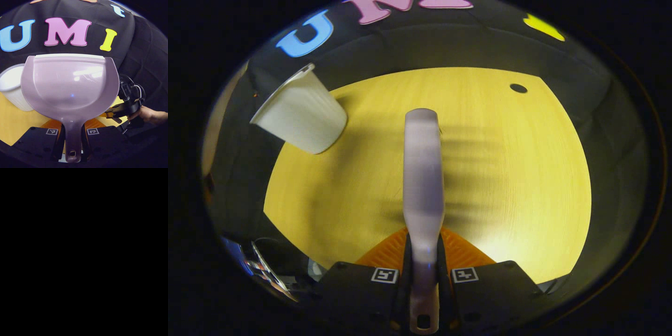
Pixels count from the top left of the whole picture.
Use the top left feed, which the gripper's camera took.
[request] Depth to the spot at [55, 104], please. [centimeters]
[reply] 13.4 centimeters
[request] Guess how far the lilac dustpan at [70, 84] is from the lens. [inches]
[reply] 5.8 inches
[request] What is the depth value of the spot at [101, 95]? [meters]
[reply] 0.151 meters
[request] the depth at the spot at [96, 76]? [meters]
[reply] 0.158 meters
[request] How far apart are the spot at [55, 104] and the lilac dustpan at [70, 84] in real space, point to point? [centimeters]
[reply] 5.4 centimeters
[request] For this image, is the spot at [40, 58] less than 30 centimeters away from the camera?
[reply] yep
